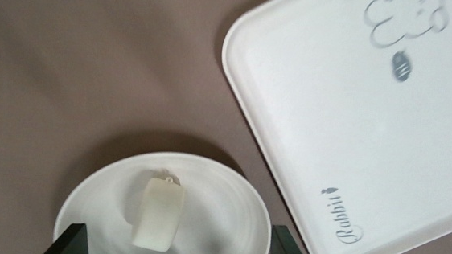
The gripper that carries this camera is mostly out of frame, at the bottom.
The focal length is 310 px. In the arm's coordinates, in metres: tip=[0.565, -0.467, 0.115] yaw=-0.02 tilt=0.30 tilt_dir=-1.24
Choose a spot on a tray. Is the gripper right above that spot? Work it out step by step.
Tray: at (338, 66)
Where the gripper would land: (173, 157)
Offset right in the picture ≈ 0.141 m
Offset up in the picture ≈ 0.067 m
Picture right, in the arm's axes = (cos(yaw), sin(yaw)) = (cos(-0.02), sin(-0.02)) = (1.000, -0.020)
Picture up, in the arm's axes = (-sin(yaw), cos(yaw)) = (0.020, 1.000)
Move = offset right · picture right + offset up · picture up = 0.141 · (1.000, -0.020) + 0.067 · (0.020, 1.000) = (0.142, 0.064) m
New position = tip + move = (0.565, -0.467) + (0.142, 0.064) = (0.707, -0.403) m
Distance to move = √(0.142² + 0.064²) = 0.156 m
Lined up (within 0.02 m)? 0.156 ≥ 0.02, so no
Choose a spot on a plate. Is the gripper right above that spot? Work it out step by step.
Plate: at (220, 247)
Where the gripper would land: (173, 157)
Offset right in the picture ≈ 0.041 m
Offset up in the picture ≈ -0.108 m
Picture right, in the arm's axes = (cos(yaw), sin(yaw)) = (cos(-0.02), sin(-0.02)) = (1.000, -0.020)
Picture up, in the arm's axes = (-sin(yaw), cos(yaw)) = (0.020, 1.000)
Move = offset right · picture right + offset up · picture up = 0.041 · (1.000, -0.020) + (-0.108) · (0.020, 1.000) = (0.039, -0.109) m
New position = tip + move = (0.565, -0.467) + (0.039, -0.109) = (0.604, -0.576) m
Distance to move = √(0.039² + (-0.109)²) = 0.116 m
Lined up (within 0.02 m)? 0.116 ≥ 0.02, so no
